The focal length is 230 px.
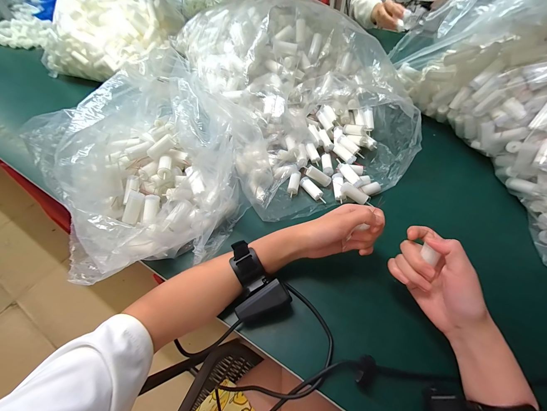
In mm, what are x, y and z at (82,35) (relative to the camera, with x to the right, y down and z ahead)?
(-525, -467, 641)

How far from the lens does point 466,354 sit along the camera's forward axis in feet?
0.813

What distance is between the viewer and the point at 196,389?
55.3 centimetres

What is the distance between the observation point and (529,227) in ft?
1.302

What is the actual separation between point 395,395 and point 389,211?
29.1 centimetres

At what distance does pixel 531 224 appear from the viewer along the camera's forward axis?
398 millimetres

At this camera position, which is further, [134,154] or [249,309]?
[134,154]

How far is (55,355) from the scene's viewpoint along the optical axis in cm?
23.5

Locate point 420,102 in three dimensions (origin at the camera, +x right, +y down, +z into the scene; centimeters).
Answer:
(34.8, -24.4, 55.3)

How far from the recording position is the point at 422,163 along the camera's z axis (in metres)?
0.529

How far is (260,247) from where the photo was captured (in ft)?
1.026

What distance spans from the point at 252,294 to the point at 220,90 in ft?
1.243

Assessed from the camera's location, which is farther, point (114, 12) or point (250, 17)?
point (114, 12)

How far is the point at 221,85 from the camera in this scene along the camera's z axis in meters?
0.459

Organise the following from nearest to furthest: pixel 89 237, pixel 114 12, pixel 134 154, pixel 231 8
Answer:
1. pixel 89 237
2. pixel 134 154
3. pixel 231 8
4. pixel 114 12

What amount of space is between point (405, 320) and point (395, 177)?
0.262m

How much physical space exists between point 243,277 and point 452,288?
0.771 feet

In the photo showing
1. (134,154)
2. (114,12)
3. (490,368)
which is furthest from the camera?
(114,12)

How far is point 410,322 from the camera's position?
0.311 meters

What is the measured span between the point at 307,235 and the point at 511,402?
0.242 m

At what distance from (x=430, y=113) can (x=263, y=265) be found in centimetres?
53.9

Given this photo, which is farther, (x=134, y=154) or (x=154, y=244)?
(x=134, y=154)

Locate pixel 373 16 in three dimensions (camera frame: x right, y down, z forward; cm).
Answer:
(33.6, -63.6, 78.5)
